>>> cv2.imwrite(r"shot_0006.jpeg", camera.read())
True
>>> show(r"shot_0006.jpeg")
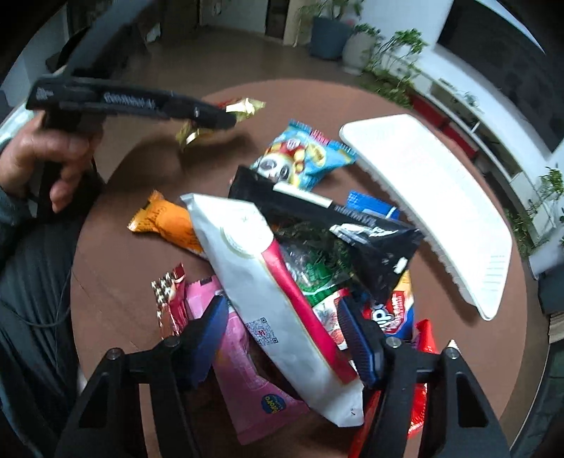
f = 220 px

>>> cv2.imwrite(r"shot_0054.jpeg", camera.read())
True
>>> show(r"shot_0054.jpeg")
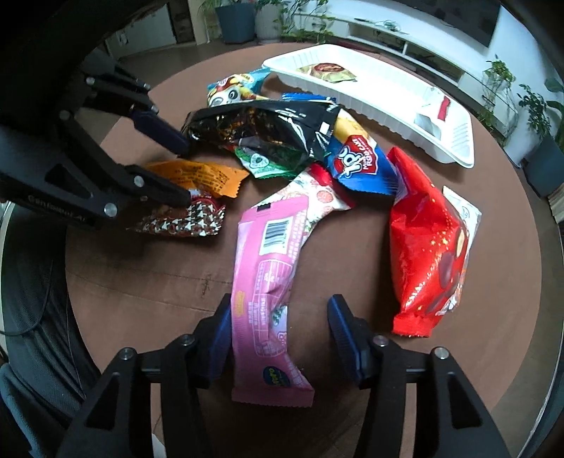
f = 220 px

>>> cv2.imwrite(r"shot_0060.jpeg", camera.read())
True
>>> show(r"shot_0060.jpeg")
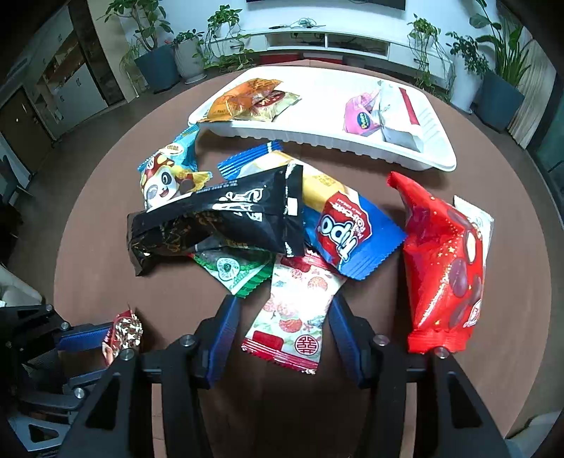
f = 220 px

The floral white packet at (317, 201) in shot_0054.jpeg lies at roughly 13.2cm from the camera.
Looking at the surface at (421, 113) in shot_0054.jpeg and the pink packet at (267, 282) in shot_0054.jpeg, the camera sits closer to the pink packet at (267, 282) in shot_0054.jpeg.
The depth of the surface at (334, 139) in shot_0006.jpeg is 23.7cm.
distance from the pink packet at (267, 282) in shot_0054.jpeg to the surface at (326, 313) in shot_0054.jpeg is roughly 4.2cm
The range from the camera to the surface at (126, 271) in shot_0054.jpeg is 12.4cm.
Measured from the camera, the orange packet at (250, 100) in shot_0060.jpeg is 17.9cm away.
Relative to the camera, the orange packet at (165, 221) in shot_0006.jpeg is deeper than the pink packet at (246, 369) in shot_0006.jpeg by 3.8cm.
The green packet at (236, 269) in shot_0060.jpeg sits 12.6cm from the camera.
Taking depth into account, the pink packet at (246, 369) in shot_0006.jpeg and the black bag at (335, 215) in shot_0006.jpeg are 10.0cm apart.
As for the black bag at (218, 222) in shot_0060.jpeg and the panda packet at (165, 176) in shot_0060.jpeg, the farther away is the panda packet.
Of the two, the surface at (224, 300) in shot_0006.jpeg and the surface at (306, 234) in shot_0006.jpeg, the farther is the surface at (306, 234) in shot_0006.jpeg.
